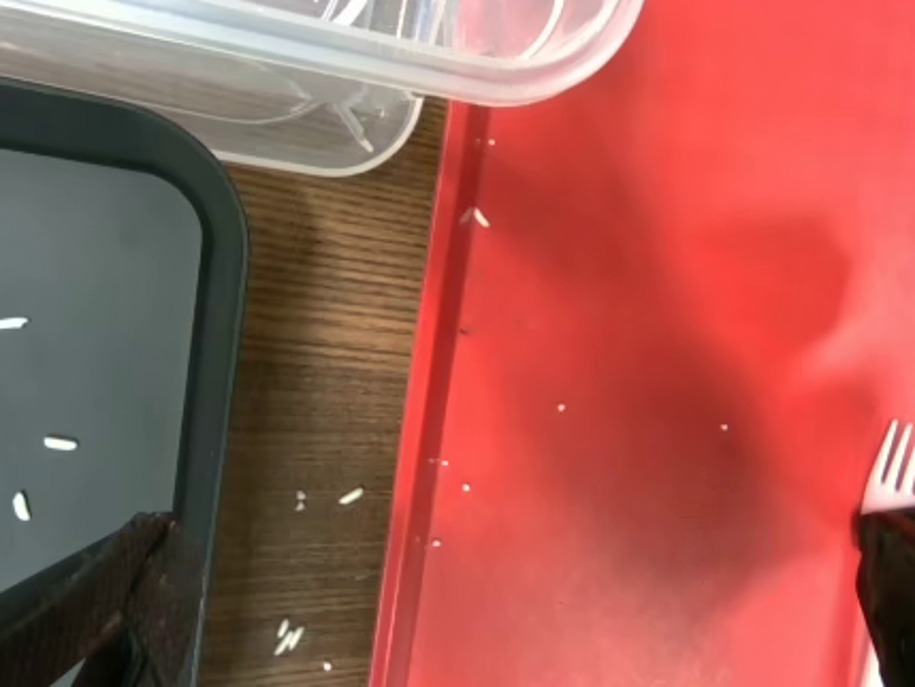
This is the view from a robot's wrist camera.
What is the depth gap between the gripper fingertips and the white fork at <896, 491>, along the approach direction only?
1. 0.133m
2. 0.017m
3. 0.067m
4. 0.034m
1.
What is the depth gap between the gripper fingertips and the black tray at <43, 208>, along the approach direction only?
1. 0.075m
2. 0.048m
1.
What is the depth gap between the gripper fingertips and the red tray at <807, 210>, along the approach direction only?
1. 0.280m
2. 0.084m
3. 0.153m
3.
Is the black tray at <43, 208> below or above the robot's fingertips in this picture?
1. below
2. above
2.
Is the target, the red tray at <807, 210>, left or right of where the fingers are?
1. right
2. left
1.
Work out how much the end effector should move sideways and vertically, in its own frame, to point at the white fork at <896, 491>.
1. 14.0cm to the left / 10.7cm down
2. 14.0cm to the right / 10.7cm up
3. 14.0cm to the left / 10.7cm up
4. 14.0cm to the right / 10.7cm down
4.
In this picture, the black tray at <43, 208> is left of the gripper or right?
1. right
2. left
2.
